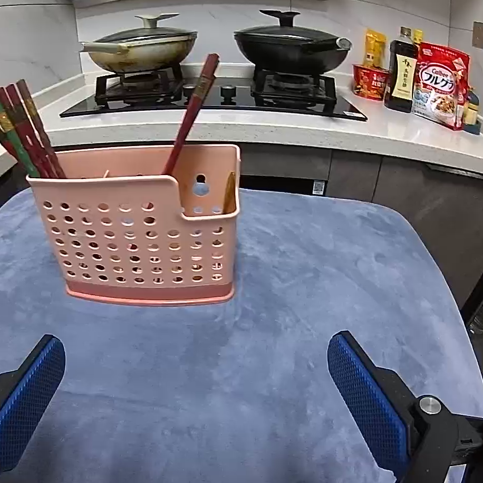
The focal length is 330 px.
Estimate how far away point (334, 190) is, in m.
0.684
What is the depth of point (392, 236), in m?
0.415
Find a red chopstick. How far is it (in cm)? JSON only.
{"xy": [208, 75], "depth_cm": 23.8}
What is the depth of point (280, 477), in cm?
19.2
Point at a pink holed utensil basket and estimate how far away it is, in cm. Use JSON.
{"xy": [135, 237], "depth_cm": 28.2}
